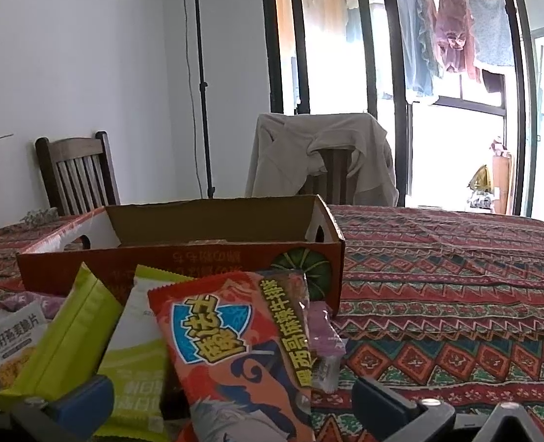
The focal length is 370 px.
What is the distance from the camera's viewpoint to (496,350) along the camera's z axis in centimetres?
25.0

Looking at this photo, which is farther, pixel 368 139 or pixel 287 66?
pixel 287 66

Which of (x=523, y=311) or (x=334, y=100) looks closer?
(x=523, y=311)

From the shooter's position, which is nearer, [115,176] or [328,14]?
[115,176]

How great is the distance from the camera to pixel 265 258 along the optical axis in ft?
0.99

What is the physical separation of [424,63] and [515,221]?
2.05 m

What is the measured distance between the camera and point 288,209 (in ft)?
1.70

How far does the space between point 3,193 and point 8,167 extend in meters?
0.07

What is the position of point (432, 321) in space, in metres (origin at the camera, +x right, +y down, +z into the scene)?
(0.148, 0.084, 0.302)

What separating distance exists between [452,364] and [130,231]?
0.47 m

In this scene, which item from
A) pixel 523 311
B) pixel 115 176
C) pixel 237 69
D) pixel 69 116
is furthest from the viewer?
pixel 237 69

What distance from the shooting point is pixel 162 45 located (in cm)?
188.1

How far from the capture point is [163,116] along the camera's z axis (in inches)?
75.82

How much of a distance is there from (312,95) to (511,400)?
207.0 centimetres

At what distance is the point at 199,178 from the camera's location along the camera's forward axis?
2.04m

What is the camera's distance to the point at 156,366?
0.18m

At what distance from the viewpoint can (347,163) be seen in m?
1.28

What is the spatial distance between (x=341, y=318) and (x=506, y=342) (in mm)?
156

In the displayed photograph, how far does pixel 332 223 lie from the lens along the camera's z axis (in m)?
0.35

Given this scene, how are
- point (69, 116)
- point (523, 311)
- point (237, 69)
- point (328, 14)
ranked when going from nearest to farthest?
1. point (523, 311)
2. point (69, 116)
3. point (237, 69)
4. point (328, 14)

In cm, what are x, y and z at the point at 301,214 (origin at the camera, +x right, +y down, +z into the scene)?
(4.1, -1.0, 51.9)

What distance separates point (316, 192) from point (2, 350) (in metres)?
1.20

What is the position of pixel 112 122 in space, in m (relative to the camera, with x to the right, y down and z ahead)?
(-0.645, -0.435, 1.388)
